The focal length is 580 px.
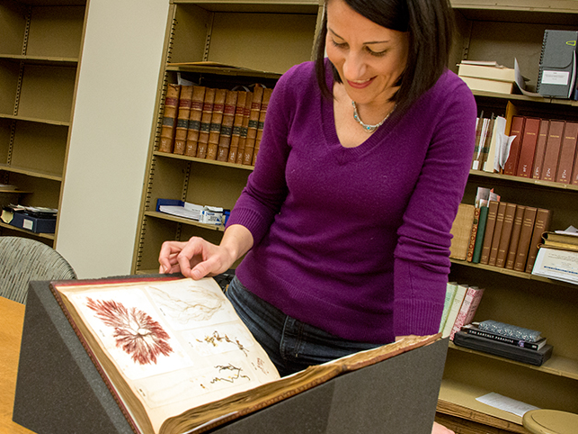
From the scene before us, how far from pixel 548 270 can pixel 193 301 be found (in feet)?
6.44

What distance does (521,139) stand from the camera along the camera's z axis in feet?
8.13

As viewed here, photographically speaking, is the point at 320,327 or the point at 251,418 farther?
the point at 320,327

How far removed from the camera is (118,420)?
0.54m

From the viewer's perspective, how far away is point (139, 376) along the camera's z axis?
1.93 feet

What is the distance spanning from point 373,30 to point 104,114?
304cm

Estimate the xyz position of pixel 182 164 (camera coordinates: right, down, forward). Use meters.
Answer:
(-0.63, -0.31, 3.45)

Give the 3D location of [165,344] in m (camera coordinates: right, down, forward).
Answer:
(-0.14, 0.14, 0.66)

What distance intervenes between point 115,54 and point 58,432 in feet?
10.6

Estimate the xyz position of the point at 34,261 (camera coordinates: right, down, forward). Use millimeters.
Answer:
(-665, 116, 1525)

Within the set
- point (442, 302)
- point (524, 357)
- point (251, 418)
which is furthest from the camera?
point (524, 357)

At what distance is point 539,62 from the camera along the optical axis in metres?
2.47

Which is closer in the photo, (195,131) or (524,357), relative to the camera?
(524,357)

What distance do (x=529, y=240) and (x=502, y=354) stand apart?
0.49 meters

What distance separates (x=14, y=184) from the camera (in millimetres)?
4404

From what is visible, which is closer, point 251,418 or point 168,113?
point 251,418

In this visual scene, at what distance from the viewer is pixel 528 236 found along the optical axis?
8.03 feet

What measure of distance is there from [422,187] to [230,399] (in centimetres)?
53

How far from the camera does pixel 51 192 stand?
4239 mm

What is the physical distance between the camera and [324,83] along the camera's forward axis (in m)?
1.00

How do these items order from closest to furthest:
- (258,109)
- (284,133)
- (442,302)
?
(442,302)
(284,133)
(258,109)

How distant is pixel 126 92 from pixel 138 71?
0.49 feet

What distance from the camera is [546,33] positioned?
234 cm
